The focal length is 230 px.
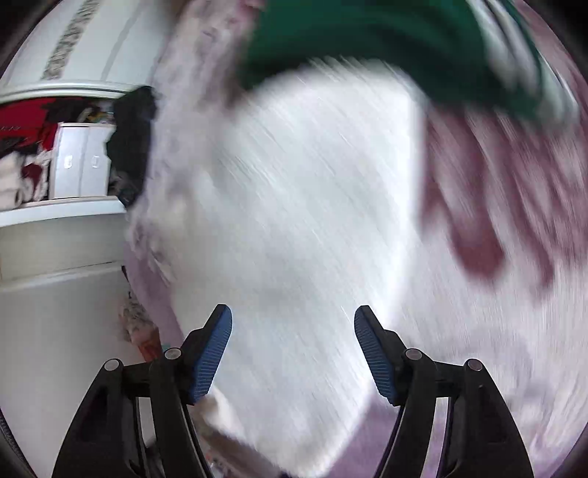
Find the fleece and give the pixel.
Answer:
(301, 220)

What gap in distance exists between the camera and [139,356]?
1384mm

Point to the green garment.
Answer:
[386, 40]
